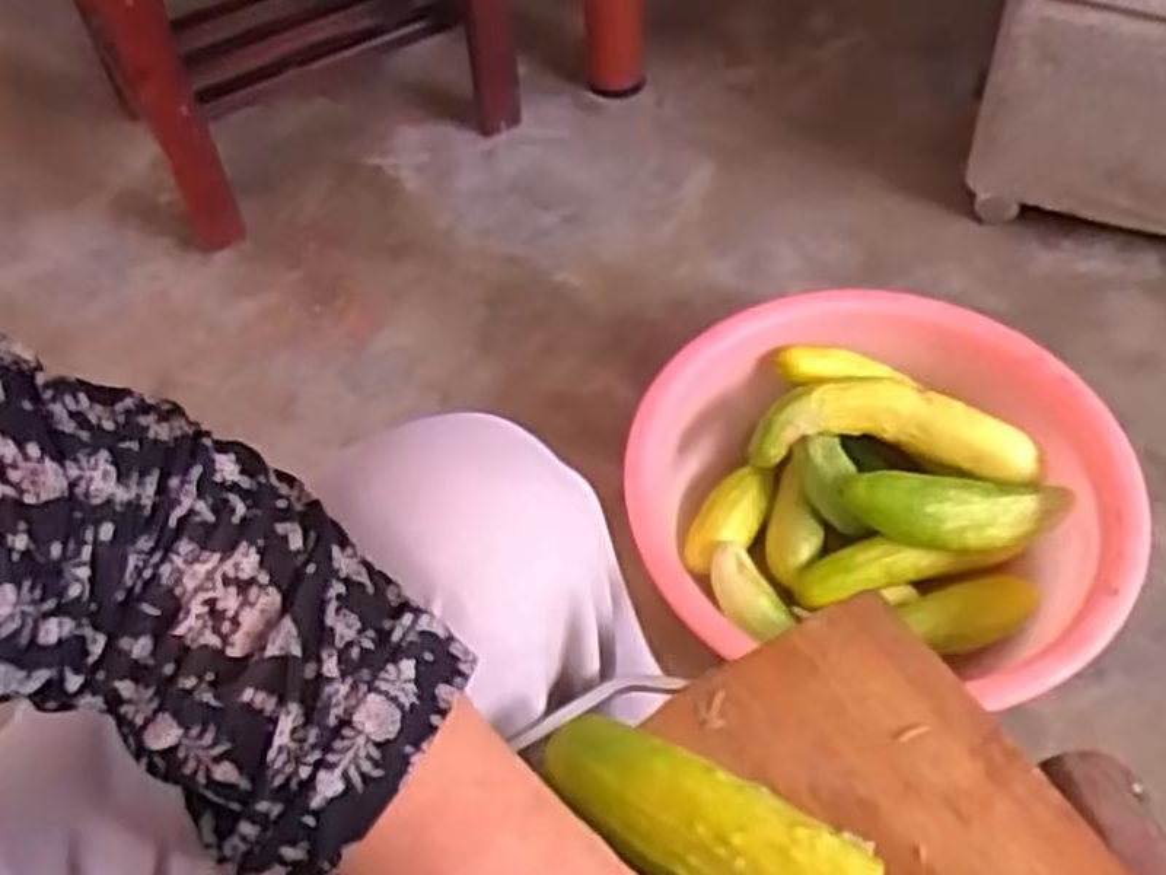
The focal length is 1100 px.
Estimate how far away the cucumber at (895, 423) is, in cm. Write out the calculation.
Edges: (753, 433), (1040, 451)
Physical span: about 22.6 cm
Apparent span = sqrt((1040 - 753)^2 + (451 - 433)^2) = 288 px
Depth = focal length * physical span / apparent span = 1100 * 22.6 / 288 = 86.3 cm
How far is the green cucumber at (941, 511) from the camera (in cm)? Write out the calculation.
Edges: (840, 491), (1064, 514)
Physical span: about 17.1 cm
Apparent span = sqrt((1064 - 840)^2 + (514 - 491)^2) = 225 px
Depth = focal length * physical span / apparent span = 1100 * 17.1 / 225 = 83.6 cm
